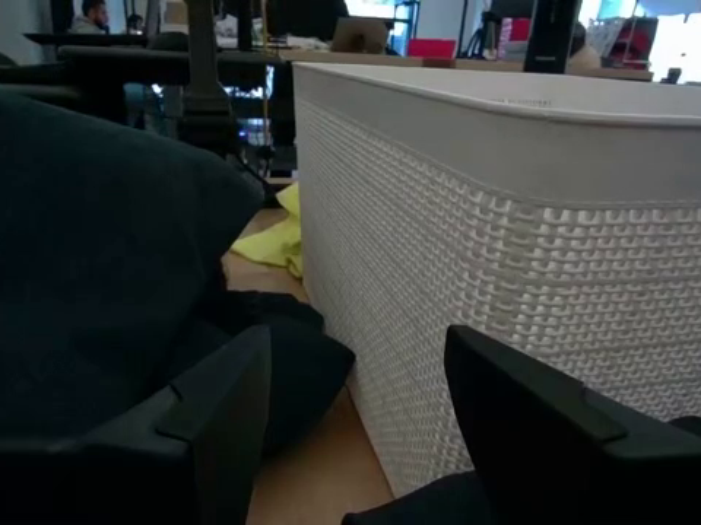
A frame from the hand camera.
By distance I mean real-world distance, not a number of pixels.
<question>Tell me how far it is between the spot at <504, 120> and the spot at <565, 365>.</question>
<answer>Roughly 8.7 cm.</answer>
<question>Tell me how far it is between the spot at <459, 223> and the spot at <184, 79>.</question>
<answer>Roughly 92.2 cm.</answer>
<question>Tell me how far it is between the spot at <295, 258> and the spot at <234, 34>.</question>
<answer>Roughly 107.4 cm.</answer>
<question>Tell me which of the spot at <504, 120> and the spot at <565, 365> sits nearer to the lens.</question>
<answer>The spot at <504, 120>.</answer>
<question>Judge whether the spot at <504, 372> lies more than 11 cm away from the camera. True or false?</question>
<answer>False.</answer>
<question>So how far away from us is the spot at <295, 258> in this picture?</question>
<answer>Roughly 54.1 cm.</answer>
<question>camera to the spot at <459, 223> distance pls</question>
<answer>Roughly 16.5 cm.</answer>
